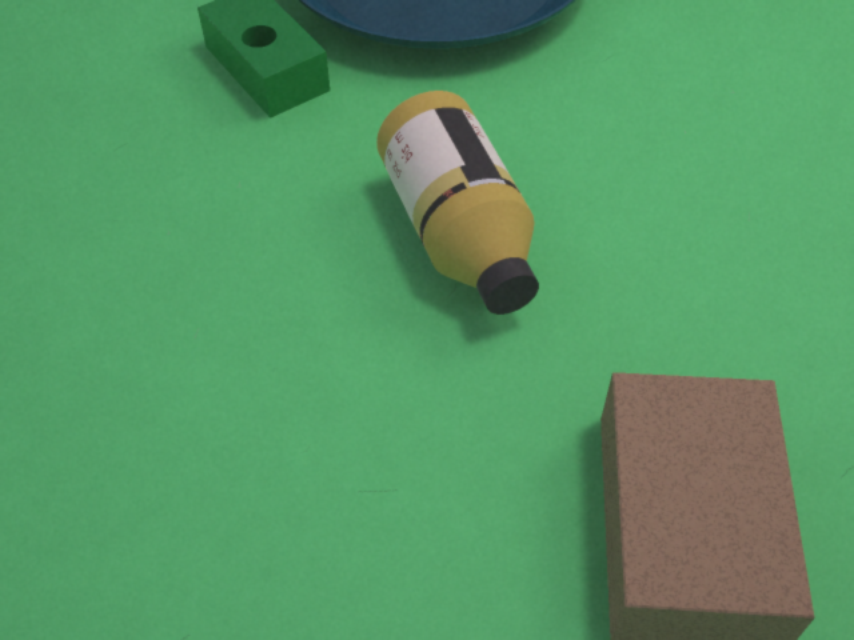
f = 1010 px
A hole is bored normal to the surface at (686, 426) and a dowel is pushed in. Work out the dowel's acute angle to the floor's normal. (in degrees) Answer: ~0°.
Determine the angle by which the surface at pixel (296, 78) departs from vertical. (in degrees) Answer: ~0°.
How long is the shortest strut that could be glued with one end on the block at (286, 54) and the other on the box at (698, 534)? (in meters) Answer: ~0.29 m.
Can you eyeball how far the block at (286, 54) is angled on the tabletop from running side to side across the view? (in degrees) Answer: ~55°.
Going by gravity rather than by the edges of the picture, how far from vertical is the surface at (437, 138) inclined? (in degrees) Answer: ~78°.
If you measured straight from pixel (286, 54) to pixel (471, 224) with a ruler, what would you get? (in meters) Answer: ~0.20 m.
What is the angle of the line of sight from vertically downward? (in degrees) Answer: ~37°.
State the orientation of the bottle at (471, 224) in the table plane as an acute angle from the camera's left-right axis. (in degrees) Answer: ~70°.
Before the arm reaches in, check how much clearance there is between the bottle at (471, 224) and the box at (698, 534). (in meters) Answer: ~0.07 m.
